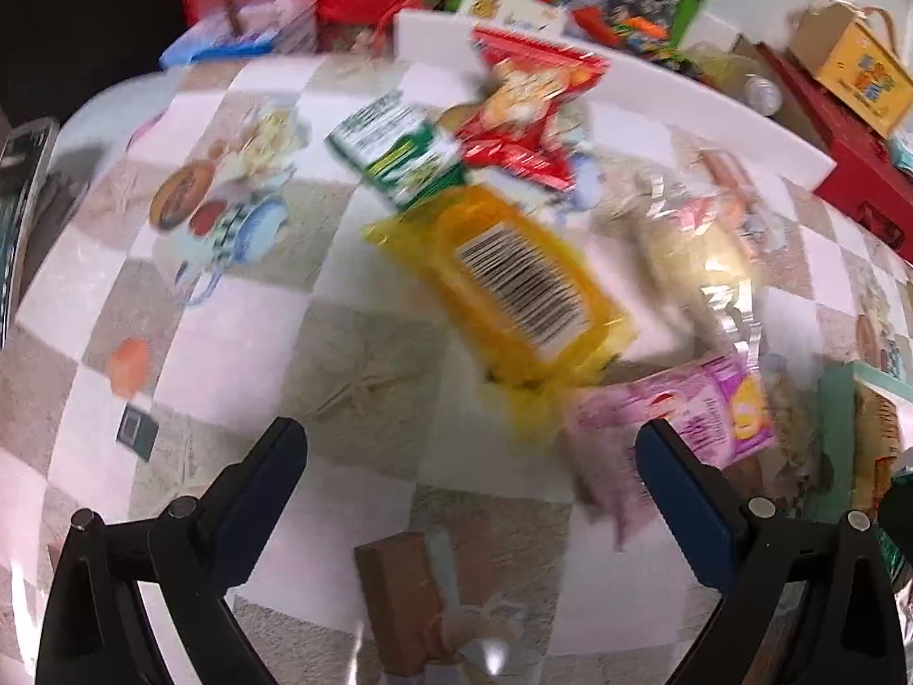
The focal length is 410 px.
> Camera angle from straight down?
approx. 21 deg
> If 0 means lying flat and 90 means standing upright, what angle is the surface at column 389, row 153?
approx. 9 deg
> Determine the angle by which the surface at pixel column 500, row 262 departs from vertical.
approx. 77 deg
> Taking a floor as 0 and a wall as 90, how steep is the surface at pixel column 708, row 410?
approx. 3 deg
